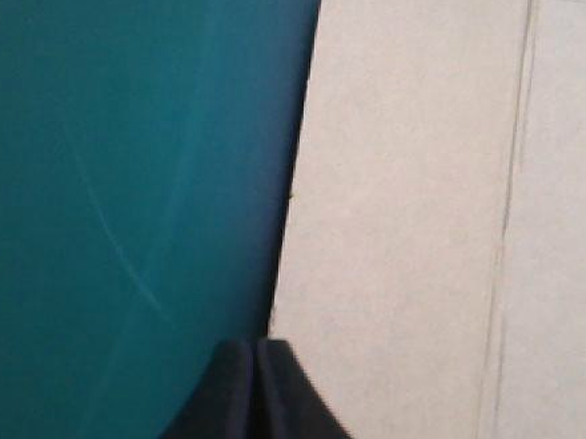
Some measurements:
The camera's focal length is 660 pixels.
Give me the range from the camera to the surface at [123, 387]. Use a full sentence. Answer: The depth of the surface at [123, 387] is 281 mm.
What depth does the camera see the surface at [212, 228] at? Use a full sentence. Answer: Looking through the camera, the surface at [212, 228] is about 290 mm away.
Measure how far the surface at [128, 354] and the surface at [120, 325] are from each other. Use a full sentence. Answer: A string stretched from the surface at [128, 354] to the surface at [120, 325] would measure 13 mm.
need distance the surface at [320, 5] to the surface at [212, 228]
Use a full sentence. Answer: Between the surface at [320, 5] and the surface at [212, 228], the distance is 116 mm.
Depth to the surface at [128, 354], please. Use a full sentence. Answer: The surface at [128, 354] lies at roughly 280 mm from the camera.
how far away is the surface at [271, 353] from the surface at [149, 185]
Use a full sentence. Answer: The estimated distance from the surface at [271, 353] to the surface at [149, 185] is 186 mm.
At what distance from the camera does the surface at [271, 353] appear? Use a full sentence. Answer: From the viewpoint of this photo, the surface at [271, 353] is 109 mm away.
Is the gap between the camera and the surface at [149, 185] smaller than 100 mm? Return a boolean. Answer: False
